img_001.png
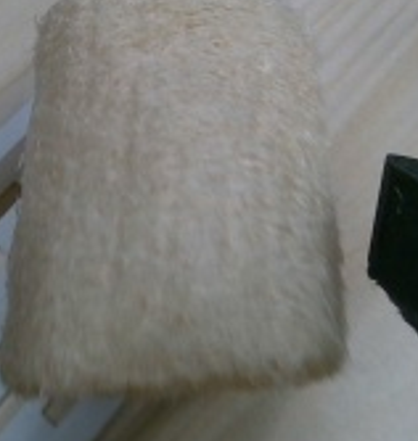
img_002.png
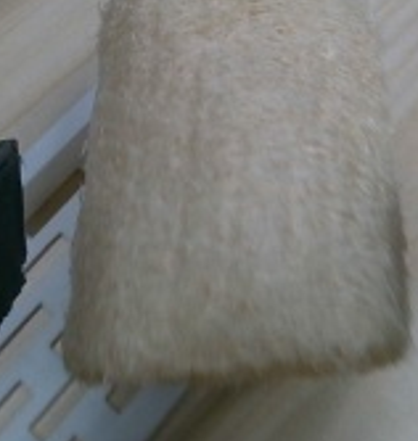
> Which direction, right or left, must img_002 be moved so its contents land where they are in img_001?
left
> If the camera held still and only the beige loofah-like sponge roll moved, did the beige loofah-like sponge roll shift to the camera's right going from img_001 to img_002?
yes
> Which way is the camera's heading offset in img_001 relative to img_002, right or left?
right
